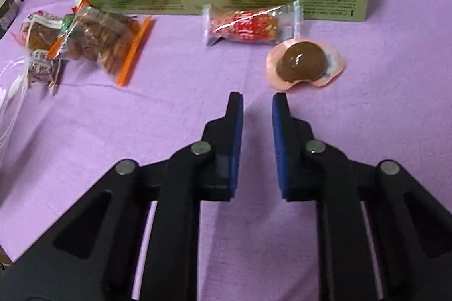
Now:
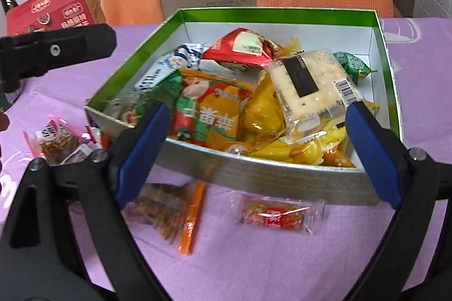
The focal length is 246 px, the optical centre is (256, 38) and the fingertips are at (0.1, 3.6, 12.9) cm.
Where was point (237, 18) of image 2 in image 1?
out of view
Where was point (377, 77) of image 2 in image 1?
out of view
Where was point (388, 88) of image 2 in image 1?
out of view
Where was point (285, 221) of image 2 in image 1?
[257, 24]
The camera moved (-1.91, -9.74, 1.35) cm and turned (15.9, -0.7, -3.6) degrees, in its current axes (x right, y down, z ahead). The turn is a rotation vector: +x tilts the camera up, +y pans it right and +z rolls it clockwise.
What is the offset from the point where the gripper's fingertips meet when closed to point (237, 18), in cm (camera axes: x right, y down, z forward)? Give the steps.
Match in image 1: out of view, so can't triangulate
Depth ≈ 33.5 cm
Right of the camera = (x − centre x) × depth / focal length = (237 − 256) × 33.5 / 246 = -2.6 cm
Down from the camera = (y − centre y) × depth / focal length = (18 − 38) × 33.5 / 246 = -2.7 cm
Offset = (right, down, depth) − fingertips = (-2.6, -2.7, 33.5) − (0.1, 3.6, 12.9) = (-2.7, -6.3, 20.6) cm
Would closing now pinch that exact spot? no
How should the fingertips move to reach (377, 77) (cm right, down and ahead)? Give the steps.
Match in image 1: out of view, so can't triangulate
Depth ≈ 23.9 cm
Right of the camera ≈ 13.0 cm
Down from the camera ≈ 4.2 cm
Offset = (right, down, depth) − fingertips = (13.0, 4.2, 23.9) − (0.1, 3.6, 12.9) = (12.9, 0.6, 11.0) cm
Would closing now pinch that exact spot? no
